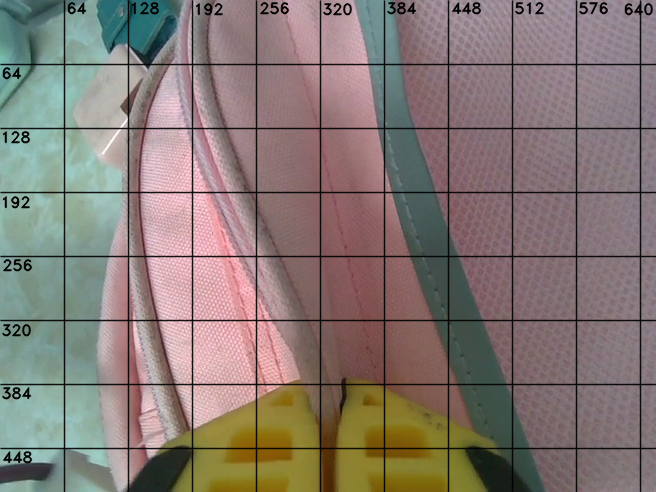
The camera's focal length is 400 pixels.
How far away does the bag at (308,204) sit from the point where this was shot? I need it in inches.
4 inches
